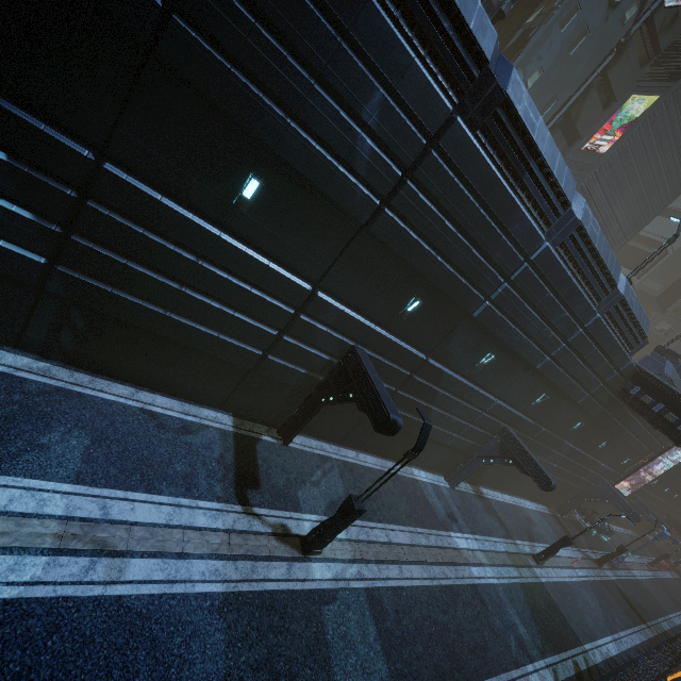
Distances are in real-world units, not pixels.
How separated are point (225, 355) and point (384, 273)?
19.3 feet

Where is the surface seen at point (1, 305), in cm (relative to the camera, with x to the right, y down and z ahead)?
(-853, -87, 857)

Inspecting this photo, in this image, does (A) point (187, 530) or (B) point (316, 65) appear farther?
(A) point (187, 530)

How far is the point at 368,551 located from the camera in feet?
40.0

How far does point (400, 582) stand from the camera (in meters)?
12.1

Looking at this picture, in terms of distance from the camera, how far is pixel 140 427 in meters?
10.0

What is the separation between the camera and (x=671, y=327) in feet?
184

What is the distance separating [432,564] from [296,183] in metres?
15.1

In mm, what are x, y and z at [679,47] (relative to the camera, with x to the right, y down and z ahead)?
(22737, -19667, 22844)

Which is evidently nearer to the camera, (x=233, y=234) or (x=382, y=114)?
(x=382, y=114)

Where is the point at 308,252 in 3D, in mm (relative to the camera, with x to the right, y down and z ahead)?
(-956, -2586, 10031)

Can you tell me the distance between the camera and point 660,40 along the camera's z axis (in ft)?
75.6

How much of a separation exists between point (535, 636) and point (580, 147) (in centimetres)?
3100

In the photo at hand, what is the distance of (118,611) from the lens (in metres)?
6.72

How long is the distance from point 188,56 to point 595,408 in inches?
1003

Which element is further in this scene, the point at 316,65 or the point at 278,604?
the point at 278,604

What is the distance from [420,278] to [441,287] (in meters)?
0.85

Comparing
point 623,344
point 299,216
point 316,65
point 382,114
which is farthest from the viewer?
point 623,344

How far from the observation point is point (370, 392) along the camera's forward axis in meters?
10.7

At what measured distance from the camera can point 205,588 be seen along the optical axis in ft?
26.2

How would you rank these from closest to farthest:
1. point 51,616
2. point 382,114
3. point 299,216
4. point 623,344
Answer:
1. point 51,616
2. point 382,114
3. point 299,216
4. point 623,344

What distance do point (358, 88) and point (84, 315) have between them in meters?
9.09

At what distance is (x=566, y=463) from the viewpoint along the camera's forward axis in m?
25.1
